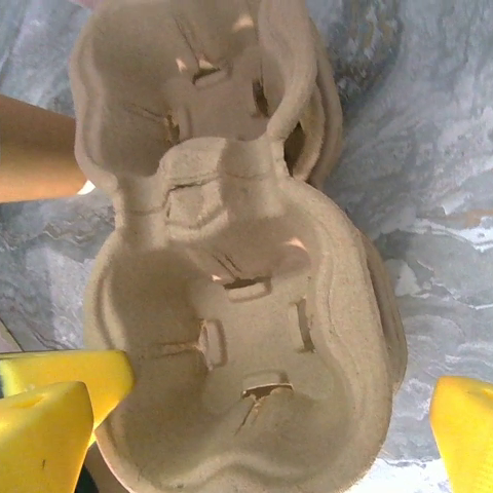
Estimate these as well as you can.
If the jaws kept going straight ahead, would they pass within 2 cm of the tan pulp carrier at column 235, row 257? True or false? true
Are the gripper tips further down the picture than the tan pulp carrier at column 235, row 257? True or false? true
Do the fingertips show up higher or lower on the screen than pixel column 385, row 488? higher
